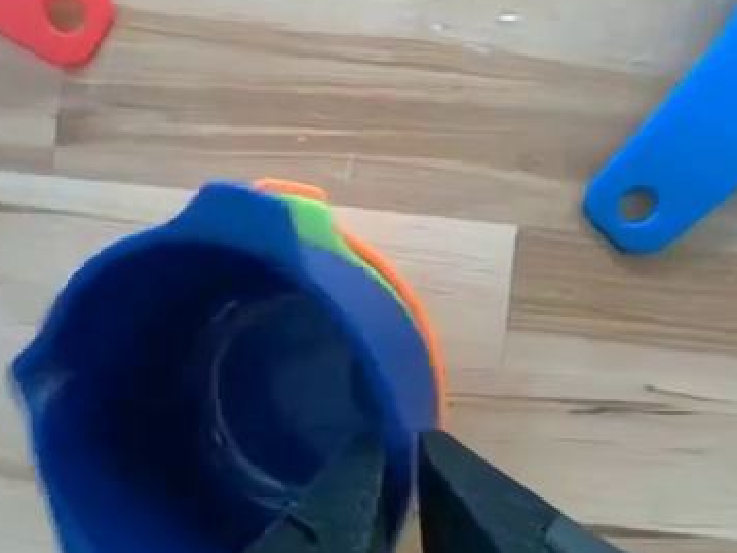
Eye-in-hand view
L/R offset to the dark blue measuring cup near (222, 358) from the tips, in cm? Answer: Left: 4.0cm
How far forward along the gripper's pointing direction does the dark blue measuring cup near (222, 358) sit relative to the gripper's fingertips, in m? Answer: 0.057m
